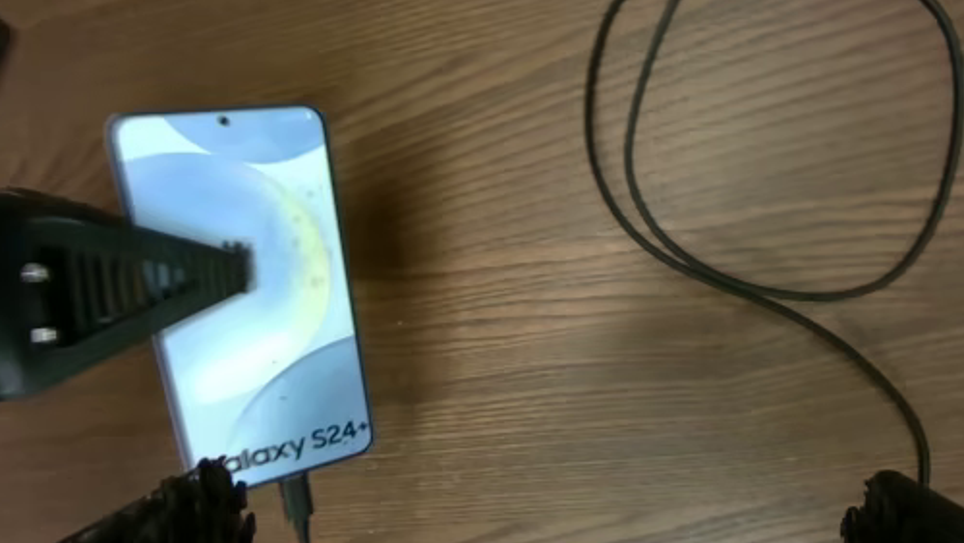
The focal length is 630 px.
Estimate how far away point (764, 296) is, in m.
0.346
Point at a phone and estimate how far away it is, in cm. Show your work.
Pixel: (225, 178)
Opposite edges: (213, 111), (270, 480)
Size in the image = √((270 - 213)² + (480 - 111)²) = 373 px
True size ≈ 14.9 cm
Depth = focal length × true size / size in the image = 630 × 14.9 / 373 = 25.2 cm
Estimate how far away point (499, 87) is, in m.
0.371
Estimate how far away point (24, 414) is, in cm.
44.2
